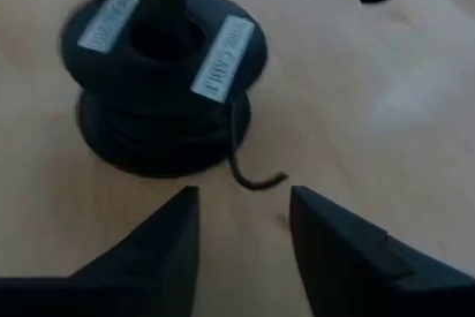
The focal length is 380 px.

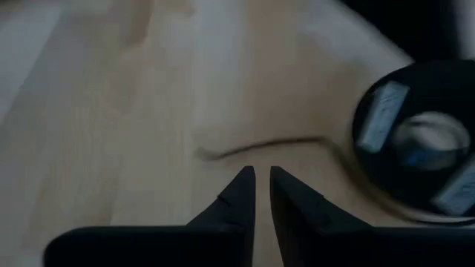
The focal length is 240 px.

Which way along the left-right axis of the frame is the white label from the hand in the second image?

Right

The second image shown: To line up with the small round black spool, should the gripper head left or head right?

Right

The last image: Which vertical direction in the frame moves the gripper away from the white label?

Down

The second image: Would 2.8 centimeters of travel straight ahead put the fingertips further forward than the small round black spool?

Yes

